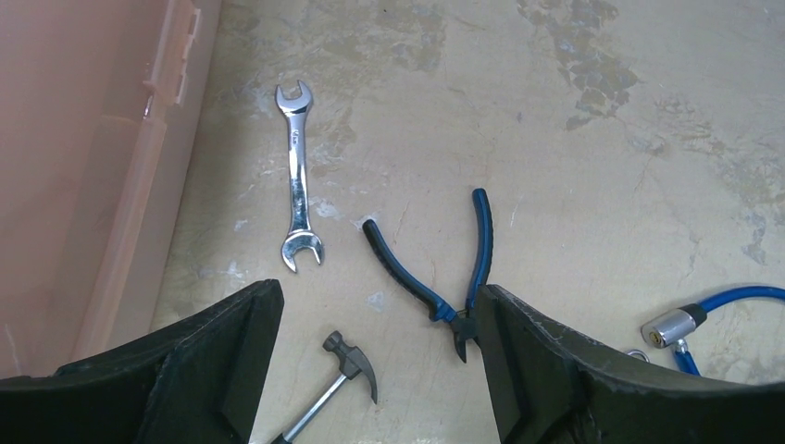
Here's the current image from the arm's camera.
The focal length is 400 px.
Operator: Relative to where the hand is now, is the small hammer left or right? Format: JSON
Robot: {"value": "left"}
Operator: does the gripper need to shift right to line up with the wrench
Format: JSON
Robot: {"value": false}
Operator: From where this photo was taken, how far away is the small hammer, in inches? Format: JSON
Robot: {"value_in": 12.6}
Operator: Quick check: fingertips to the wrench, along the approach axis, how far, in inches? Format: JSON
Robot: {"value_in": 9.5}
